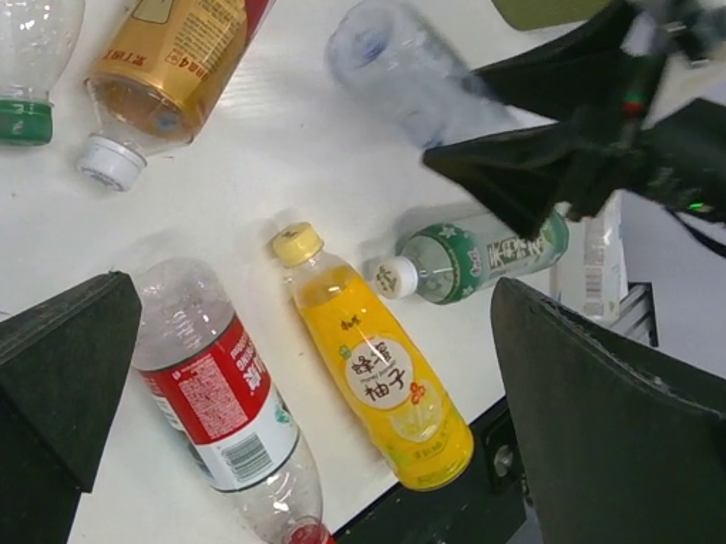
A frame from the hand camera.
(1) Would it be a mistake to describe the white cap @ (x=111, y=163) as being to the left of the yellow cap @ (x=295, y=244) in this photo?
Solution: No.
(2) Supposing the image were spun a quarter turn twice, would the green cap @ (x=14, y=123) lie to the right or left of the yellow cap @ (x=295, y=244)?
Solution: Right.
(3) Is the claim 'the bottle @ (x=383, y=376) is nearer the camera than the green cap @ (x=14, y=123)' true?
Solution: No.
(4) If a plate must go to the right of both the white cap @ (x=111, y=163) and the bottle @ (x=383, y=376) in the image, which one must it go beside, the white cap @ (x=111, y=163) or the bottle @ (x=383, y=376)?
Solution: The bottle.
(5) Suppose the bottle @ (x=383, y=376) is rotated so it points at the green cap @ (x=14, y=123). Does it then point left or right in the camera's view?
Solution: Left.
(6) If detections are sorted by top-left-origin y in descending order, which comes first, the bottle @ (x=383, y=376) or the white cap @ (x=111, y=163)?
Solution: The bottle.
